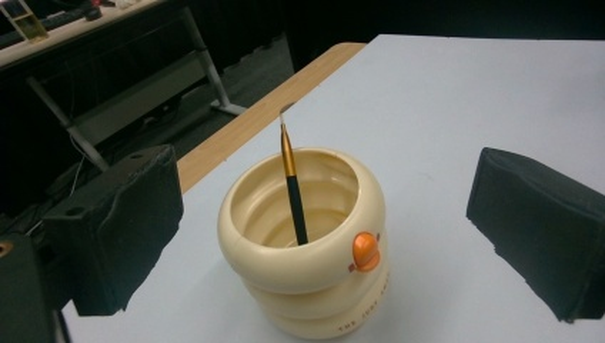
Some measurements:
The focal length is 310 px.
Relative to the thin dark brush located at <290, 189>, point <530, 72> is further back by 18.6 centimetres.
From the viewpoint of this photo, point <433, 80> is 43.3 centimetres away.
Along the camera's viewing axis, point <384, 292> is 22.1 centimetres out.
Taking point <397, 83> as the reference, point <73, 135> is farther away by 91.9 centimetres.
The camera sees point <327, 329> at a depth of 19.4 centimetres.
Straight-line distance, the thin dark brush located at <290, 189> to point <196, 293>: 13.2 centimetres.
